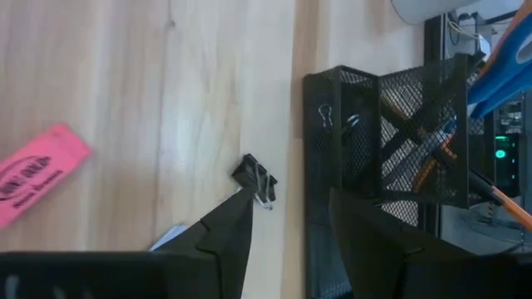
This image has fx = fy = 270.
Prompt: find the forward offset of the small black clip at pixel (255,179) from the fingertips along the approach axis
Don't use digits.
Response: Seven centimetres

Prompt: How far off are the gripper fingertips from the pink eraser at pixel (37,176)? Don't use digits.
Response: Eleven centimetres

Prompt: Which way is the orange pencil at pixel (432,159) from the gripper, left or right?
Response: Right

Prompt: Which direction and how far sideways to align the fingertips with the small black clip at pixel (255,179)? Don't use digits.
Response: Left by two centimetres

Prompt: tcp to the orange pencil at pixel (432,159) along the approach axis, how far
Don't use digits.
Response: Nine centimetres

